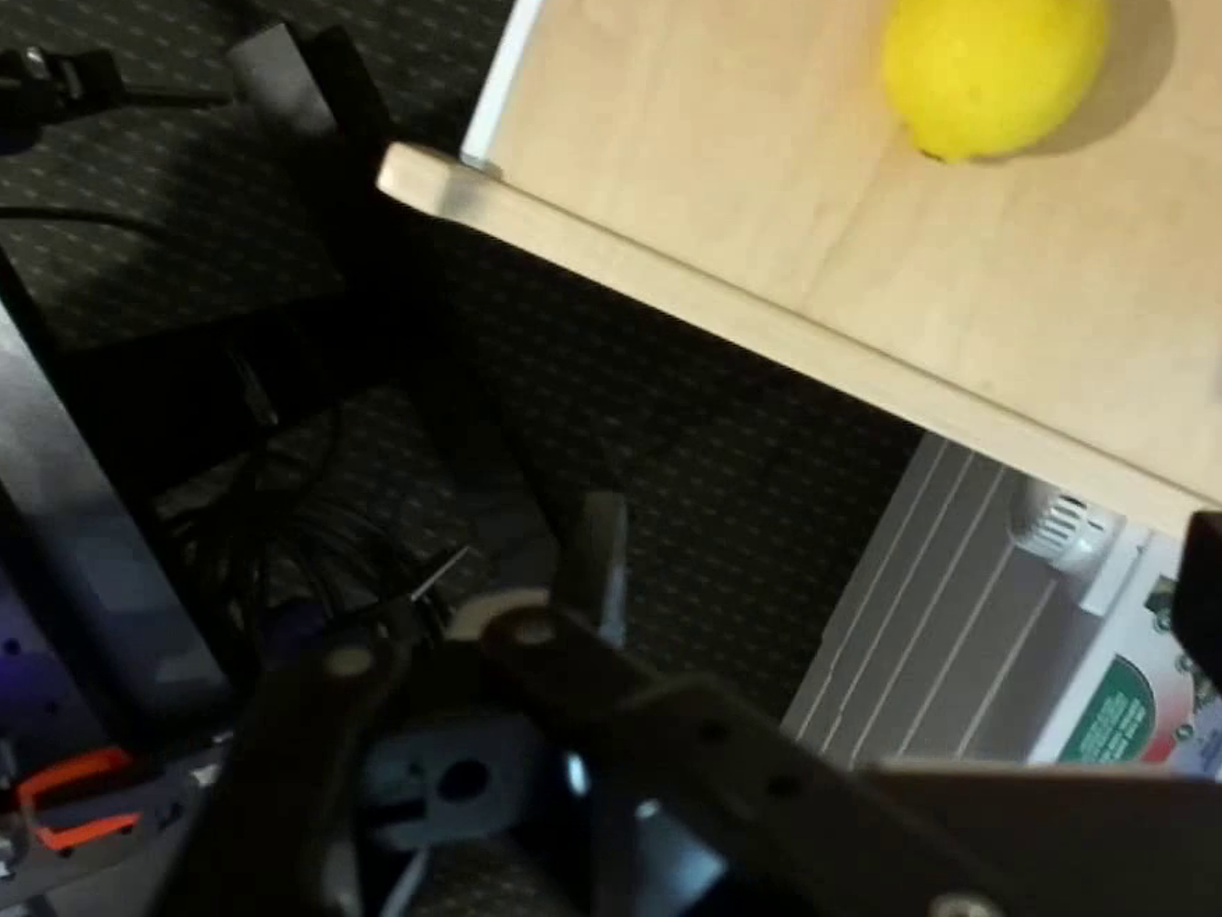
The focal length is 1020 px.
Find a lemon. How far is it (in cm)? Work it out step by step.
Location: (992, 36)
Endpoints: (882, 37), (1108, 37)
Apparent size = 1108 - 882 = 226 px
Real size ≈ 7.0 cm
Depth = focal length × real size / apparent size = 1020 × 7.0 / 226 = 31.6 cm
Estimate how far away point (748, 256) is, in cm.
38.8
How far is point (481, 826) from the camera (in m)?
0.116
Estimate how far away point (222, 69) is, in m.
1.058
